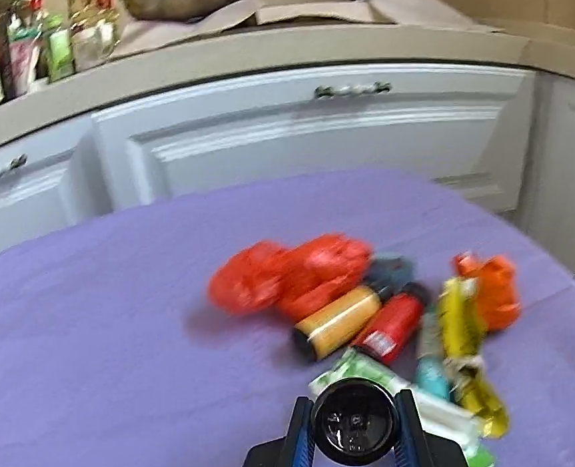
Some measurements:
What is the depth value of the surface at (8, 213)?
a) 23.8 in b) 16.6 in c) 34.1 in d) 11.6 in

a

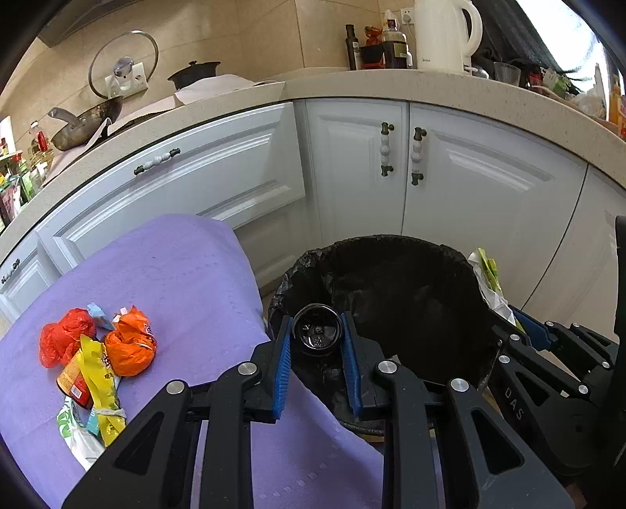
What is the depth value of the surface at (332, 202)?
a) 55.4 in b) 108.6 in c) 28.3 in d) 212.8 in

c

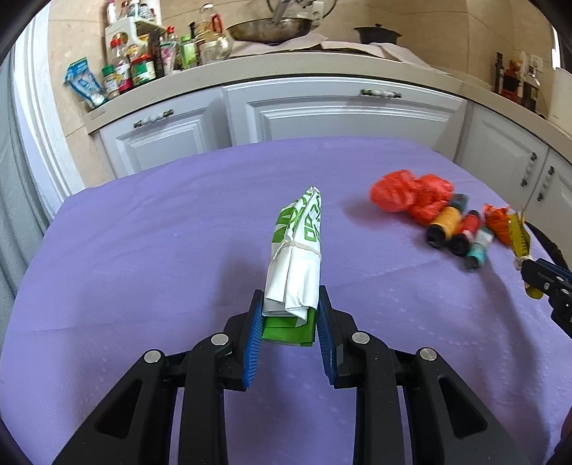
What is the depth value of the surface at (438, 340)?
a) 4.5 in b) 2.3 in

a

